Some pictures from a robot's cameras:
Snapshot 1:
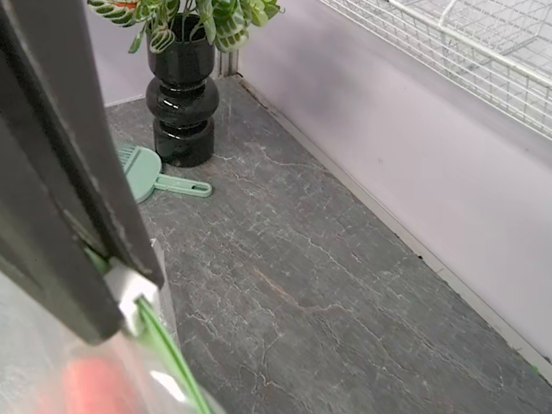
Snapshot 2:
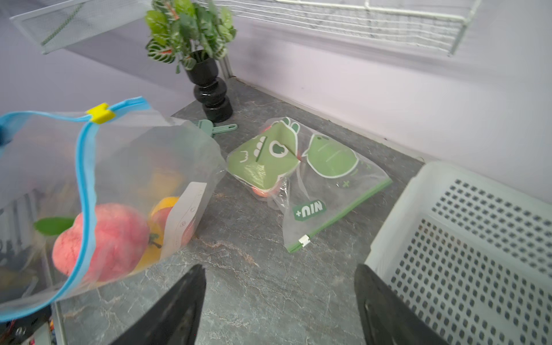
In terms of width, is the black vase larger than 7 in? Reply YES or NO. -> NO
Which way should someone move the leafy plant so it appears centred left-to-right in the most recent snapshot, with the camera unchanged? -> right
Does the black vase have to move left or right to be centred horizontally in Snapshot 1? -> right
